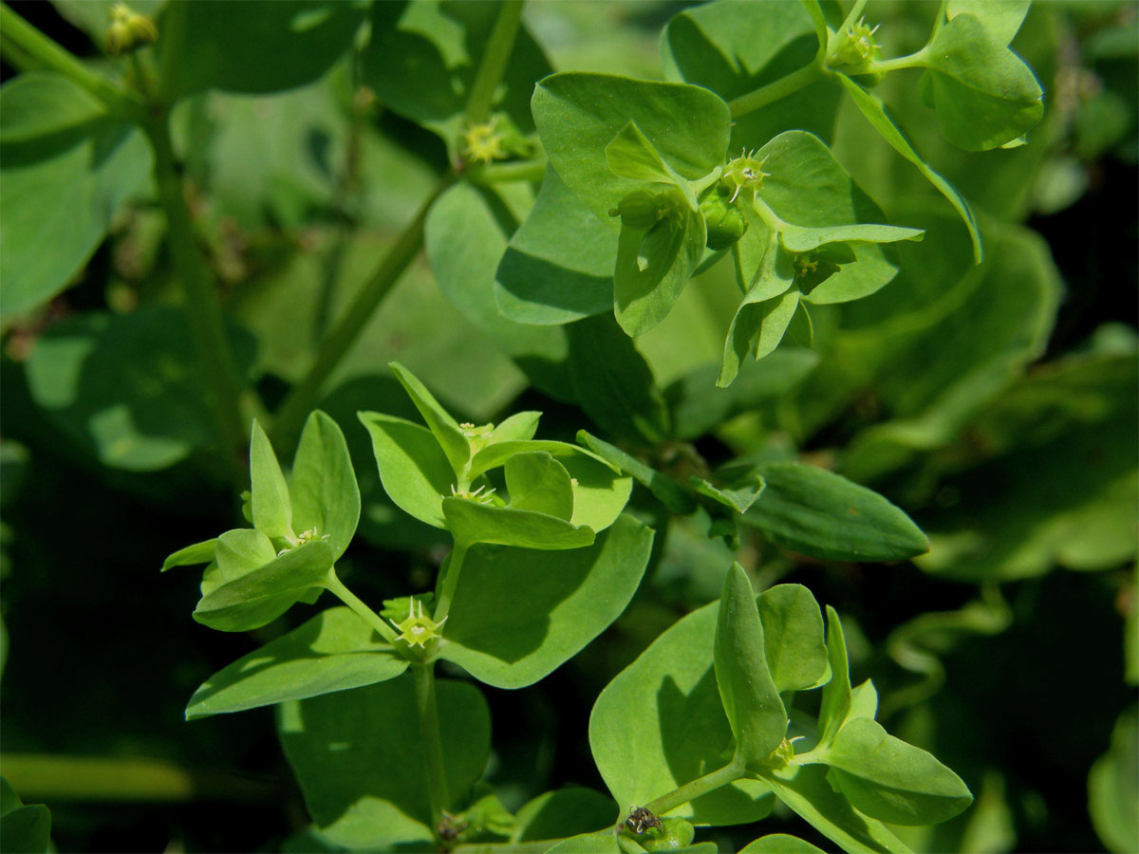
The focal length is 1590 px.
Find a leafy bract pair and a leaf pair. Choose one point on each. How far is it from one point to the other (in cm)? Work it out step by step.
Leafy bract pair: pixel (697, 195), depth ≈ 7.3 cm
Leaf pair: pixel (465, 489), depth ≈ 7.3 cm
Offset across the image ≈ 1.7 cm
Depth offset = 7.3 - 7.3 = 0.0 cm
Total distance = √(offset across the image² + depth offset²) = √(1.7² + 0.0²) = 1.7 cm
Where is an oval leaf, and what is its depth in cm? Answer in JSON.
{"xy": [671, 727], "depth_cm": 7.8}
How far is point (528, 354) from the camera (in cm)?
9.0
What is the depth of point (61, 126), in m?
0.100
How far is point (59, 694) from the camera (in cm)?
11.5
